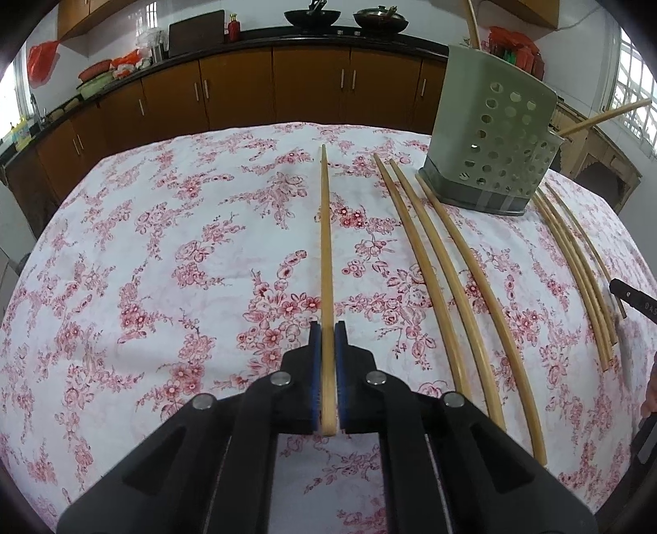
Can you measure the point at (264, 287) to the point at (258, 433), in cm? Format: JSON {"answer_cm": 10.2}
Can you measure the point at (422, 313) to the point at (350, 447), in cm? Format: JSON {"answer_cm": 8.6}
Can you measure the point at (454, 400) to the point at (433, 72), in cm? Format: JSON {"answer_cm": 149.9}
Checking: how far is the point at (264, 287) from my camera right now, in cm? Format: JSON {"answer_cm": 14.7}
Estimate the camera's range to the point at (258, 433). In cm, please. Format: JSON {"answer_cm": 5.2}
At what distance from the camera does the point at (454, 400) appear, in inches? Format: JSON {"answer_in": 2.4}
